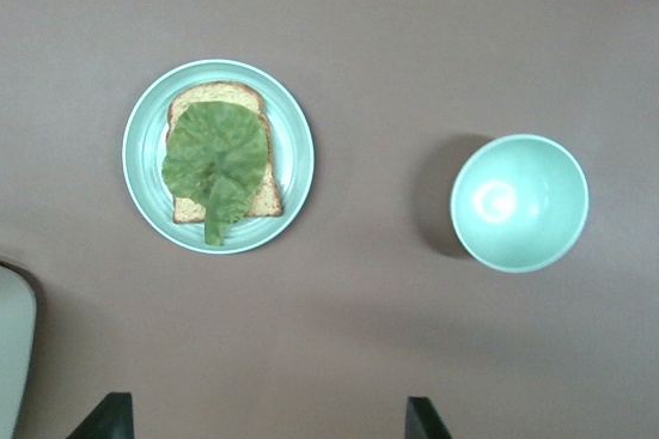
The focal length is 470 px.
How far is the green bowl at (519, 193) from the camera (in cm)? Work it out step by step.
Real size ≈ 13.6 cm
Opposite edges: (519, 134), (519, 272)
Size in pixels = 272 − 134 = 138 px
Distance = focal length × real size / size in pixels = 470 × 13.6 / 138 = 46.3 cm
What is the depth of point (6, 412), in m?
0.499
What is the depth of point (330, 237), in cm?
51.3
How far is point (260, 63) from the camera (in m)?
0.487
